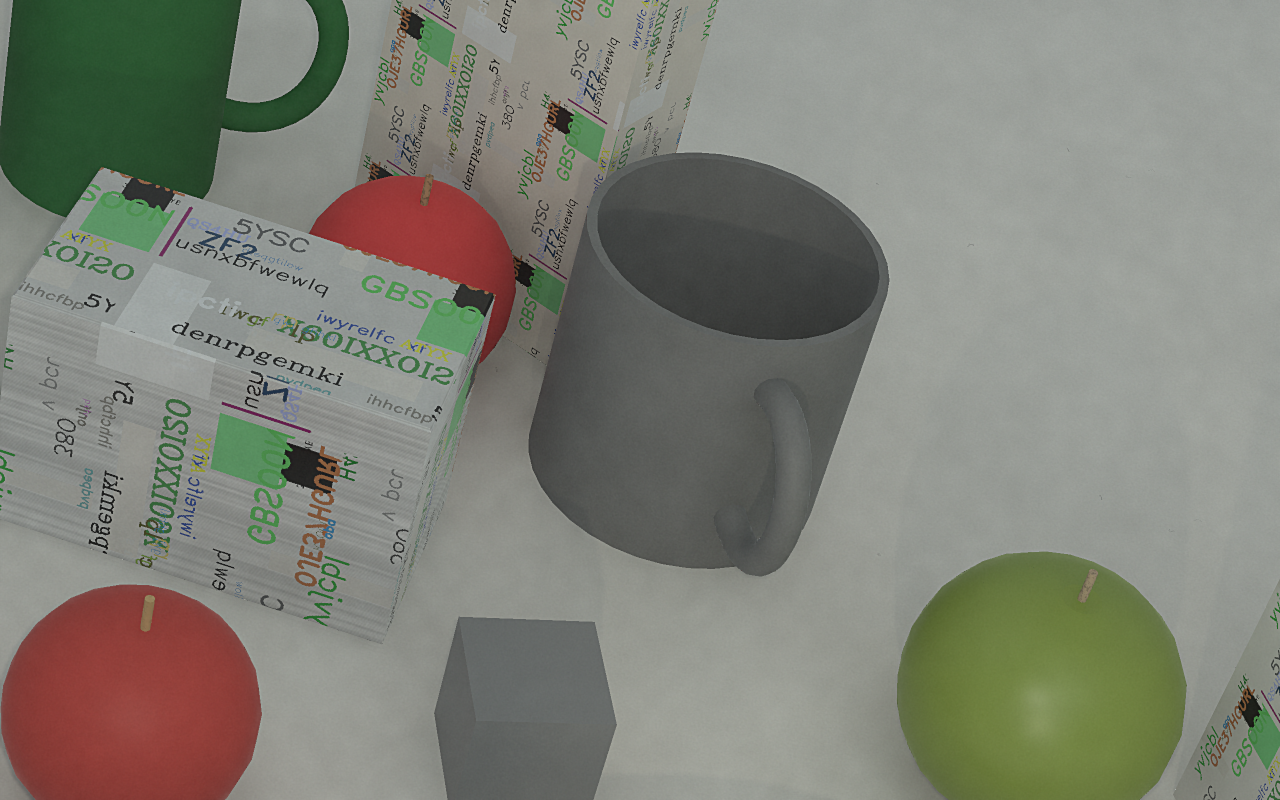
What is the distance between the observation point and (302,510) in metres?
0.802

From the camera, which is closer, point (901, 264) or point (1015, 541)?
point (1015, 541)

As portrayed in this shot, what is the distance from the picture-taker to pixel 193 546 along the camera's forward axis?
0.819 meters

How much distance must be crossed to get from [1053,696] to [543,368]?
229mm

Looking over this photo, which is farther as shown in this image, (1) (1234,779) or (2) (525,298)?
(2) (525,298)

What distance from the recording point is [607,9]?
85.9cm

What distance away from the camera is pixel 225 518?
81.0cm

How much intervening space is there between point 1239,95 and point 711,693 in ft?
1.432

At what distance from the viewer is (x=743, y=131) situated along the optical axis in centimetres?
106.4

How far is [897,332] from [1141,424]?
8.7 cm

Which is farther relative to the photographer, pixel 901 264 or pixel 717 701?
pixel 901 264

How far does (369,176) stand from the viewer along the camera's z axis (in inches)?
37.38

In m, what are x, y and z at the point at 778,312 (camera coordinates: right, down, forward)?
(0.043, -0.027, 0.918)

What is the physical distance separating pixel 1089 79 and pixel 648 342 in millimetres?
372

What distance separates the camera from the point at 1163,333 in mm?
1026

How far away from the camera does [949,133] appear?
1.093 m

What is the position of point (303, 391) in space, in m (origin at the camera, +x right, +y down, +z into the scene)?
(-0.089, -0.002, 0.777)

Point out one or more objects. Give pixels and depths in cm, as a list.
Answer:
- box (236, 402): 78.5 cm
